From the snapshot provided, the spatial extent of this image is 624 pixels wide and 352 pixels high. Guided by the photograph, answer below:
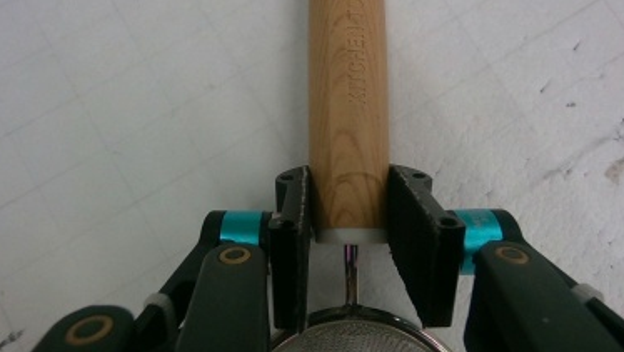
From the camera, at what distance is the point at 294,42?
12.2cm

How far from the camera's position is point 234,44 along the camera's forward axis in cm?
12.2

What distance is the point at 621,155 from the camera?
0.391ft

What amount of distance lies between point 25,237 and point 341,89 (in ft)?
0.35

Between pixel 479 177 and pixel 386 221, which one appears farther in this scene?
pixel 479 177

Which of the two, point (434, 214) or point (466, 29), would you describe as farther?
point (466, 29)

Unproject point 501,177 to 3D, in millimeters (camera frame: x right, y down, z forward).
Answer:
(61, 1, 117)

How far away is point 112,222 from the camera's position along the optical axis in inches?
4.47

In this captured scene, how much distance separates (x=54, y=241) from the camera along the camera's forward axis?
0.368 ft

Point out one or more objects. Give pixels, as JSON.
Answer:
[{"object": "small mesh strainer", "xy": [356, 351]}]

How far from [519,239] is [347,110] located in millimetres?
48

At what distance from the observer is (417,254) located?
0.08m

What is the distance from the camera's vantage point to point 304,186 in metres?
0.09

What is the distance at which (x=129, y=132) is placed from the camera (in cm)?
11.8

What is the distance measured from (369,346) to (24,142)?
123 millimetres

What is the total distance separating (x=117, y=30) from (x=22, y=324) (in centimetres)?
9.7

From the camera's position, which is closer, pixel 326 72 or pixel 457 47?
pixel 326 72

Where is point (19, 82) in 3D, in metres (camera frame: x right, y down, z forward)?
(-0.096, -0.031, 0.119)
